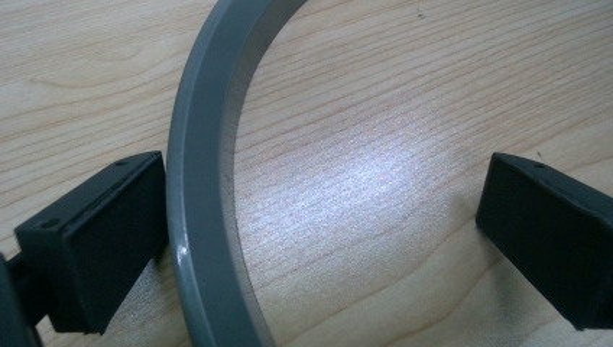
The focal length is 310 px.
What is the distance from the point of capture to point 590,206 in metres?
0.06

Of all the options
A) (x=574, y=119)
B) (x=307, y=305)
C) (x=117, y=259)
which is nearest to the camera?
(x=117, y=259)

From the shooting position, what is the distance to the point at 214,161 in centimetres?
8.3

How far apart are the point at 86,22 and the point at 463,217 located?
15.8 cm

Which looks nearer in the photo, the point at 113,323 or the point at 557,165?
the point at 113,323

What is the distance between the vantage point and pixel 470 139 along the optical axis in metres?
0.11

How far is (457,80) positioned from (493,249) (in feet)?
0.21

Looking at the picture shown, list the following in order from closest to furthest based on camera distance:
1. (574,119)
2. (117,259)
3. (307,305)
(117,259)
(307,305)
(574,119)

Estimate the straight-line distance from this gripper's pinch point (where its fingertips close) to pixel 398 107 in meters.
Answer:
0.03

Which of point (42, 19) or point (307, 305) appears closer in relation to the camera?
point (307, 305)

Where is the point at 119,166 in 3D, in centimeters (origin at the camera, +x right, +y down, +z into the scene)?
(-4.4, -0.2, 7.3)

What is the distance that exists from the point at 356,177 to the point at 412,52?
0.06 metres

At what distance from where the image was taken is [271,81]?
0.12 m

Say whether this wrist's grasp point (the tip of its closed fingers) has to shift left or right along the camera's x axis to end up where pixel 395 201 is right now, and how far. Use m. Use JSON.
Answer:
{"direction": "right", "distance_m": 0.018}

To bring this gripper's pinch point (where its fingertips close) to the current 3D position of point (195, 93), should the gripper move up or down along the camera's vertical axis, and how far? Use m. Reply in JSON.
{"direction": "up", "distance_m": 0.024}

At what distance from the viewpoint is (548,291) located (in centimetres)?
6.7

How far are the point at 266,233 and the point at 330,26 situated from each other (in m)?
0.09

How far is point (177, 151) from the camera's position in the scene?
80 millimetres

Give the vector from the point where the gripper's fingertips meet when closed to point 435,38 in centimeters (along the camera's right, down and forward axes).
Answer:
(4.2, -5.6, 1.4)

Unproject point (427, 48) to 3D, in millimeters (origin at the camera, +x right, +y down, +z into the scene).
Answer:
(48, -49, 124)

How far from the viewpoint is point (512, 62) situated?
12.2 cm

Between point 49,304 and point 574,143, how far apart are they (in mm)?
152

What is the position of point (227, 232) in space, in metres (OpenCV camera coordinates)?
(-0.020, 0.015, 0.079)

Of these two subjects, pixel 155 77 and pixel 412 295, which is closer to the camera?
pixel 412 295

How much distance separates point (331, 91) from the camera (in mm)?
114

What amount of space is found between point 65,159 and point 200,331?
7.7 cm

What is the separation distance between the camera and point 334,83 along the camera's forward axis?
4.56 inches
